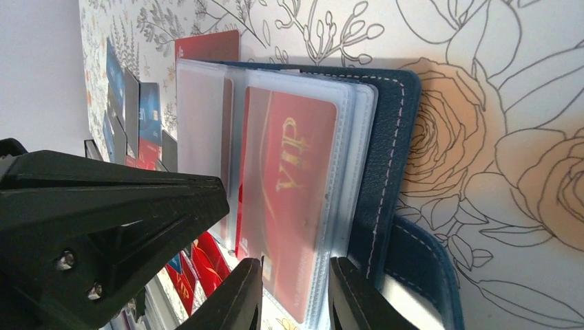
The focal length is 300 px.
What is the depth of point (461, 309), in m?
0.081
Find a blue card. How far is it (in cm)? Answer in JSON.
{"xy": [151, 125], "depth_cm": 26.9}
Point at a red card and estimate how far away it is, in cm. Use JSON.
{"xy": [290, 120], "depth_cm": 10.6}
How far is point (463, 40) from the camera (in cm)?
7.2
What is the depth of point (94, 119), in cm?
50.7
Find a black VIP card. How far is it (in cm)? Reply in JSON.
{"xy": [130, 82], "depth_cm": 30.2}
